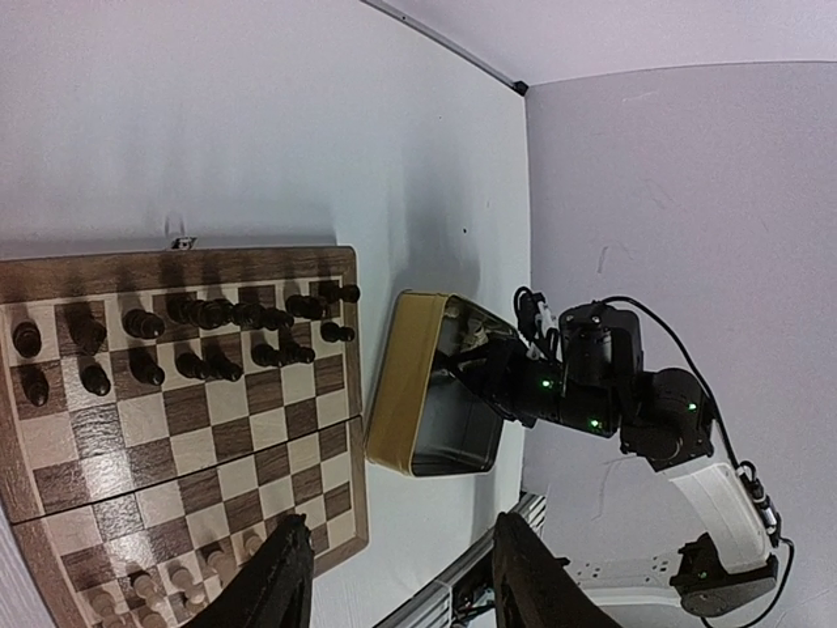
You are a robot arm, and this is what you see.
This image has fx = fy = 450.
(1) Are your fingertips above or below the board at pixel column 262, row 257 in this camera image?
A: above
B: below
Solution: B
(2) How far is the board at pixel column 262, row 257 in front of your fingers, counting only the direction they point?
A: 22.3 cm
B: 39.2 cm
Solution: A
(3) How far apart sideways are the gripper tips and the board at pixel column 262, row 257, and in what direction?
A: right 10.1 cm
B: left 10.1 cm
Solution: B
